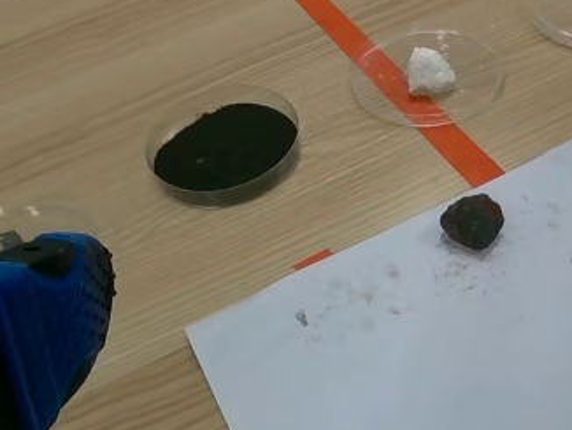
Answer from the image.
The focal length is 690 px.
distance from camera to the surface at (121, 383) - 313 mm
the white paper sheet at (500, 413)-the surface at (32, 322) closer to camera - the surface at (32, 322)
depth of the surface at (279, 272) - 340 mm
